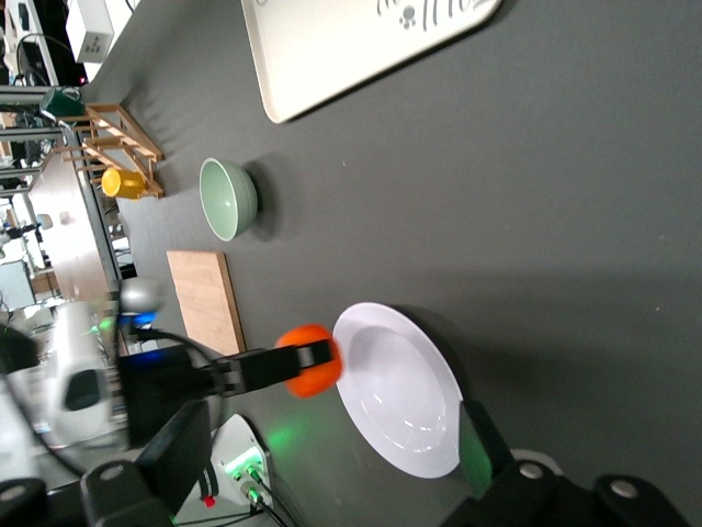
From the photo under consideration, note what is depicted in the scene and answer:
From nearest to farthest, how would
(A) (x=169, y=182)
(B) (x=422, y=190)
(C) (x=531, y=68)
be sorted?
(C) (x=531, y=68), (B) (x=422, y=190), (A) (x=169, y=182)

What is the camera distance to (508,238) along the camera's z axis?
1.251 feet

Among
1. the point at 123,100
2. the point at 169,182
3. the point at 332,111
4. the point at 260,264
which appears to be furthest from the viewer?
the point at 123,100

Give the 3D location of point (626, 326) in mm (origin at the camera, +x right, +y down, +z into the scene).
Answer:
(209, 47, 324)

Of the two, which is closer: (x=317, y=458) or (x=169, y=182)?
(x=317, y=458)

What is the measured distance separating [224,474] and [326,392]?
16.41 inches

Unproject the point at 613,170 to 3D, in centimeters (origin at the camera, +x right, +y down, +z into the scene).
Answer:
(18.8, -6.8, 30.6)

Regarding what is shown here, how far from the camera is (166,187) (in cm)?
101.2

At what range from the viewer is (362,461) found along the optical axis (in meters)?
0.658

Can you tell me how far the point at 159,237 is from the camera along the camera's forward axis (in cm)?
116.1

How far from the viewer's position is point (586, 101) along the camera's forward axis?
30.8 cm

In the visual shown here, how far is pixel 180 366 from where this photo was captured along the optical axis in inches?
15.58

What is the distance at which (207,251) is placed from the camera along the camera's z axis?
2.992 feet

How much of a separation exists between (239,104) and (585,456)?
2.112 ft

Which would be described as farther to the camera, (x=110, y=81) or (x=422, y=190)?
(x=110, y=81)

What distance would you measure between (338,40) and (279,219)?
28.1 cm

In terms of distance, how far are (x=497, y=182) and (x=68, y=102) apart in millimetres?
1131

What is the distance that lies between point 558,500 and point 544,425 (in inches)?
13.50

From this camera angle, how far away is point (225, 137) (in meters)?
0.732

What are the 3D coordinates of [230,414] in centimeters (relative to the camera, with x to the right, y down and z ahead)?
(-31.7, 38.2, 108.1)

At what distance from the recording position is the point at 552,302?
1.196 ft

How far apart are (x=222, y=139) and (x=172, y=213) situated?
36.7cm

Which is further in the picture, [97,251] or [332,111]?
[97,251]
